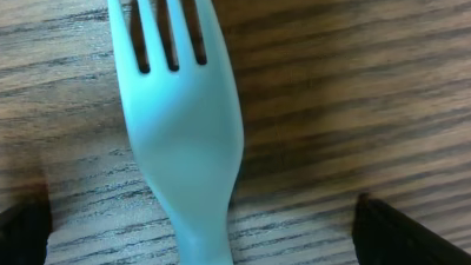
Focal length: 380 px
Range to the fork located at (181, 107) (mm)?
81
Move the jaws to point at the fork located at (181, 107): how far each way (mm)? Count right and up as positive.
(-3, +32)
